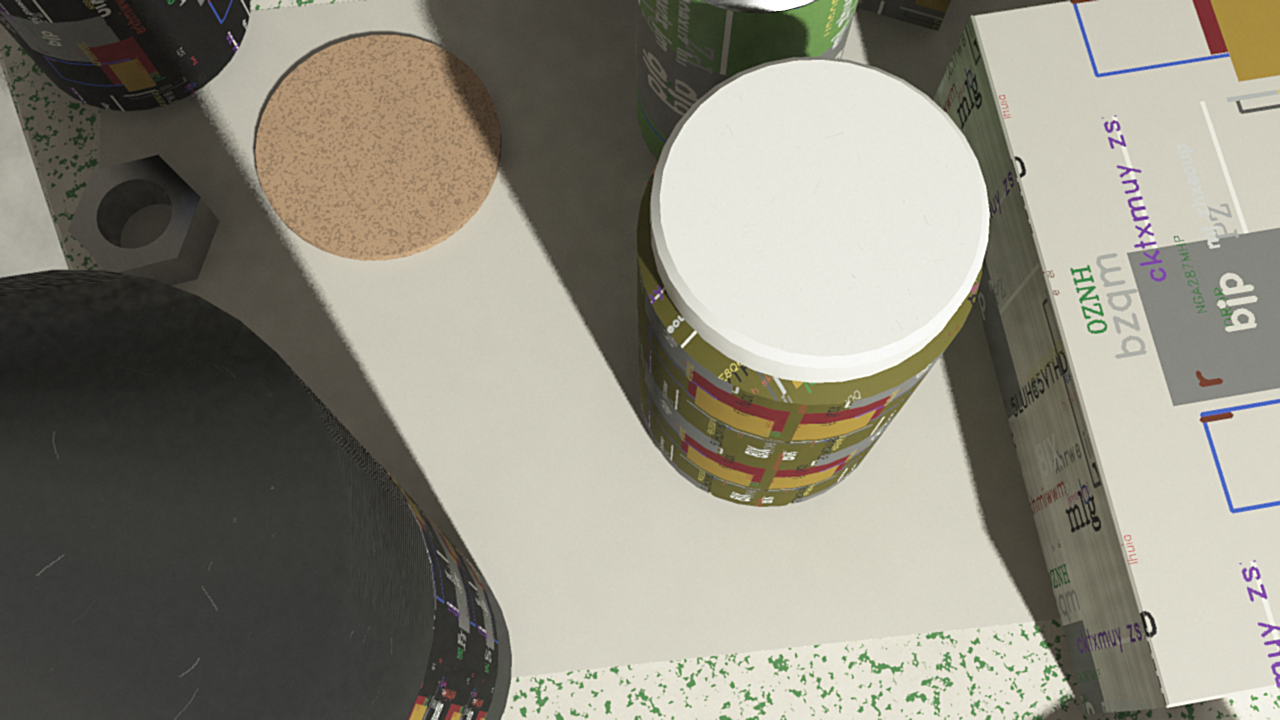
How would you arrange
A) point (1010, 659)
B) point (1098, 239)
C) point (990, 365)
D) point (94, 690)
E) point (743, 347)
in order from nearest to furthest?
point (94, 690)
point (743, 347)
point (1098, 239)
point (1010, 659)
point (990, 365)

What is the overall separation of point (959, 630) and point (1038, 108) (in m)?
0.163

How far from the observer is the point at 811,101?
290 mm

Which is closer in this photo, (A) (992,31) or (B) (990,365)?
(A) (992,31)

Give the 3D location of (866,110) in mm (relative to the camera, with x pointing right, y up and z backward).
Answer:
(51, 56, -289)

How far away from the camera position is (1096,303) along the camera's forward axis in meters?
0.367

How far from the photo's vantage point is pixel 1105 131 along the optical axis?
38.3 centimetres

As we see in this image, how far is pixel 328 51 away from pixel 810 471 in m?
0.236

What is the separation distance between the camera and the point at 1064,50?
391 millimetres

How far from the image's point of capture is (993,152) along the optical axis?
1.298ft

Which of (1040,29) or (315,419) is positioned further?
(1040,29)

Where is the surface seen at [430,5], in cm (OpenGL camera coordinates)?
(-7.7, 13.0, -47.1)

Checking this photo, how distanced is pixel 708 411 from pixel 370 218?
17.4 cm

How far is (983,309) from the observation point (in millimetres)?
430

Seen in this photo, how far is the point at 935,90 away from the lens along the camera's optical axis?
46.0 centimetres

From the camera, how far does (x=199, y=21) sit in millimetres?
430

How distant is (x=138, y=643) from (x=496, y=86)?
0.338 m
